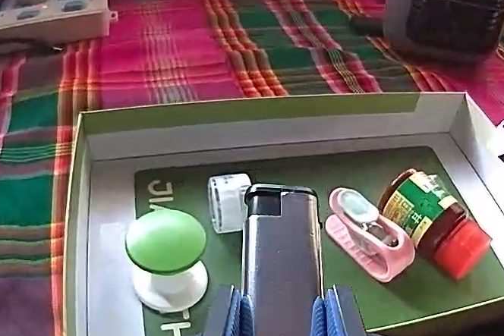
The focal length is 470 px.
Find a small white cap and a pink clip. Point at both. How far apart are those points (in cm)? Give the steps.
Small white cap: at (228, 199), depth ≈ 21.4 cm
Pink clip: at (367, 233), depth ≈ 21.4 cm
Difference across the image ≈ 6.6 cm
Depth difference = 21.4 - 21.4 = 0.0 cm
Total distance = sqrt(difference across the image^2 + depth difference^2) = sqrt(6.6^2 + 0.0^2) = 6.6 cm
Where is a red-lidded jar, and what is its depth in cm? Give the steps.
Pixel: (436, 215)
Edge pixels: (414, 242), (458, 201)
Size in pixels = sqrt((458 - 414)^2 + (242 - 201)^2) = 60 px
Physical size ≈ 2.9 cm
Depth = focal length * physical size / size in pixels = 470 * 2.9 / 60 = 22.7 cm
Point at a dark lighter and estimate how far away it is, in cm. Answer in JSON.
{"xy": [281, 271], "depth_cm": 12.4}
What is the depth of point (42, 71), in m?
0.315
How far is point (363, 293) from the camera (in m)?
0.214
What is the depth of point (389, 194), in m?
0.235
